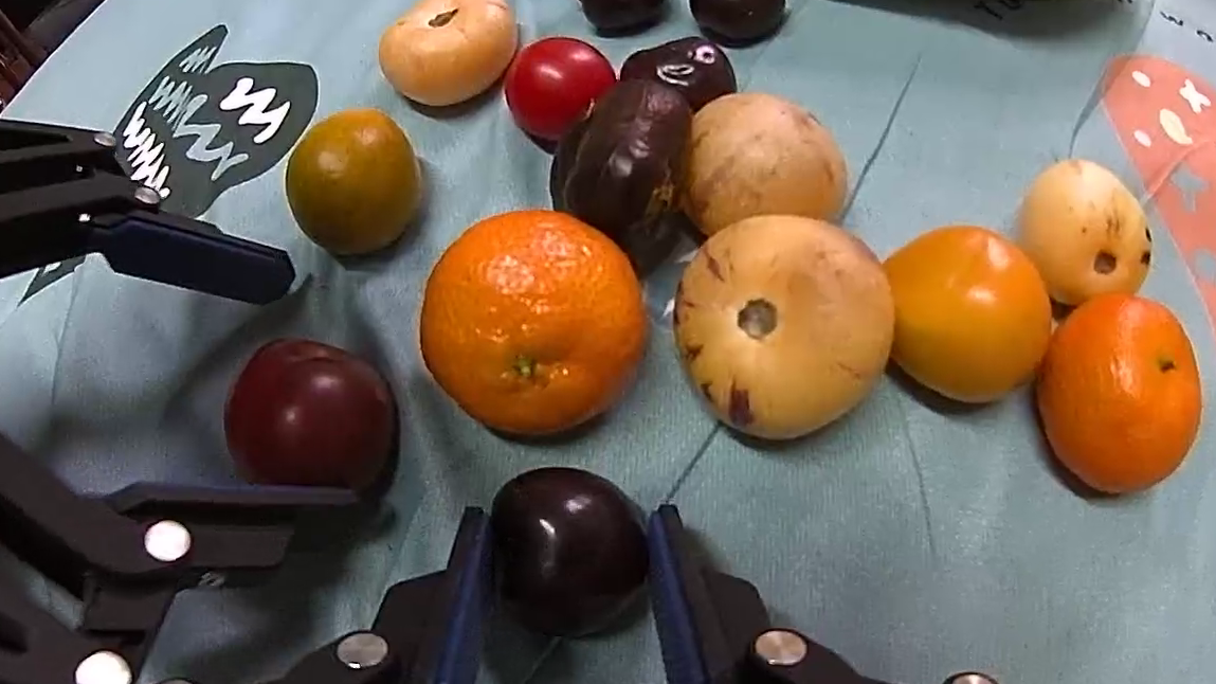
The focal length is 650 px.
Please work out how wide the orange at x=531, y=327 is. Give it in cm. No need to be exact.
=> 4
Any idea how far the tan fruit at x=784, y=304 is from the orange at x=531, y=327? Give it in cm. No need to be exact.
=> 5
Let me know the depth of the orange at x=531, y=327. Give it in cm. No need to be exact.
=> 12
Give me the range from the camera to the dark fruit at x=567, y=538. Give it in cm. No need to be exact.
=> 11
